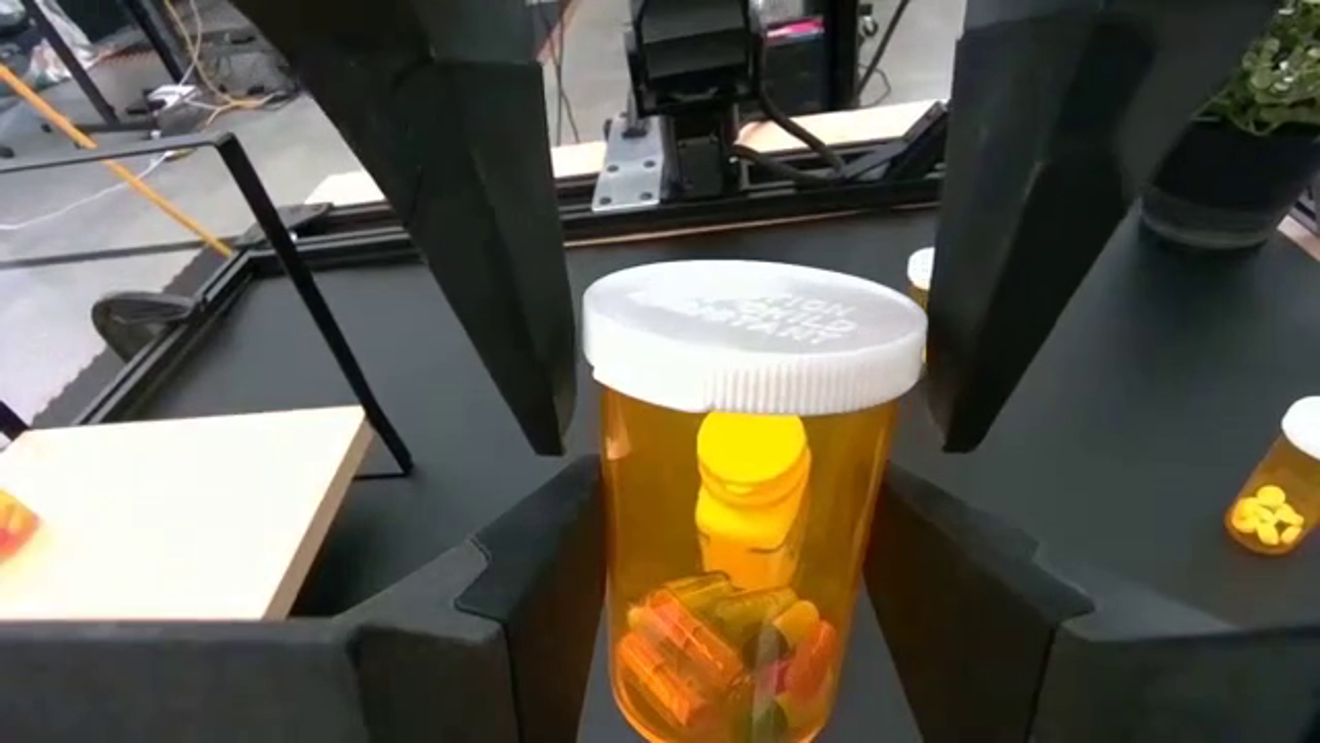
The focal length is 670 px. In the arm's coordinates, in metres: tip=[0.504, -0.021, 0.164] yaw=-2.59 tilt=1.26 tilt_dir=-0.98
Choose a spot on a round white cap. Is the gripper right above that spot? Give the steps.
Round white cap: at (739, 337)
Where the gripper would land: (727, 495)
Gap right in the picture ~ 0.003 m
Gap up in the picture ~ -0.012 m (measured parallel to the ground, though from here the point appears above the landing spot)
Picture right, in the arm's axes = (cos(yaw), sin(yaw)) = (cos(-2.59), sin(-2.59)) = (-0.852, -0.524)
Picture up, in the arm's axes = (-sin(yaw), cos(yaw)) = (0.524, -0.852)
Move = gap right * picture right + gap up * picture up = 0.003 * (-0.852, -0.524) + (-0.012) * (0.524, -0.852) = (-0.009, 0.009) m
New position = tip + move = (0.504, -0.021) + (-0.009, 0.009) = (0.495, -0.012) m
Distance to move = sqrt((-0.009)**2 + 0.009**2) = 0.013 m
Lined up (within 0.02 m)? 0.013 < 0.02, so yes
